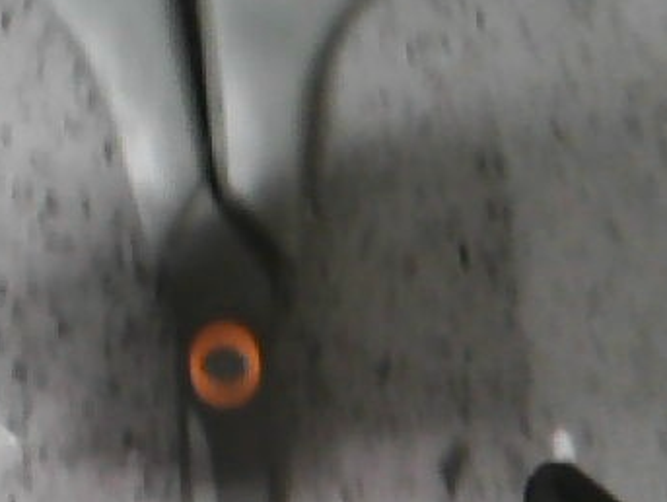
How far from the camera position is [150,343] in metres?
0.148

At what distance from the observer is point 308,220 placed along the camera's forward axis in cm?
14.7

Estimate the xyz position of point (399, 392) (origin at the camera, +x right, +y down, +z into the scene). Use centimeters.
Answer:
(1.1, 2.3, 15.4)

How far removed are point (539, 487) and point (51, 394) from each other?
0.250ft

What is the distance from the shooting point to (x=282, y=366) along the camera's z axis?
0.150 metres

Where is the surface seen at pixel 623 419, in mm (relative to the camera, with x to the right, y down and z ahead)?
(47, 27, 159)

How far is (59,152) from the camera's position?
142 mm

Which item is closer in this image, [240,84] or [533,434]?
[240,84]

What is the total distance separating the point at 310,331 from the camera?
15.0cm

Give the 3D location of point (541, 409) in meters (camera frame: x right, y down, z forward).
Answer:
(0.034, 0.026, 0.157)

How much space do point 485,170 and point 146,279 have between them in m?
0.055

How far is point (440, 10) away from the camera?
14.6 cm

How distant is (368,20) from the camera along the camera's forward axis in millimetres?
145

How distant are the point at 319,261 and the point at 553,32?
0.050 metres

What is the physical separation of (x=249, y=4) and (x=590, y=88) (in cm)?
5.5

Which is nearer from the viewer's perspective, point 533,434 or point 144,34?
point 144,34

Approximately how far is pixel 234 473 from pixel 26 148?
0.059 metres

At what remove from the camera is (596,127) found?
5.97 inches

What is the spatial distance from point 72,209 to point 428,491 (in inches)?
2.88

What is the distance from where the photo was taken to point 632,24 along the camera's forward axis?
150 mm
